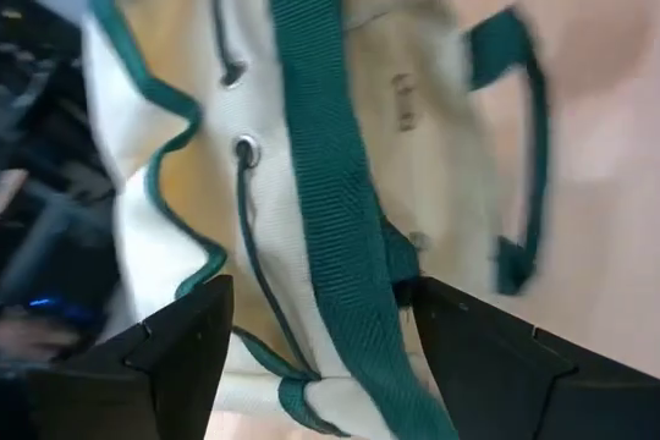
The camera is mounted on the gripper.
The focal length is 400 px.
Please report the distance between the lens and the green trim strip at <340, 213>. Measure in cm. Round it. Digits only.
10
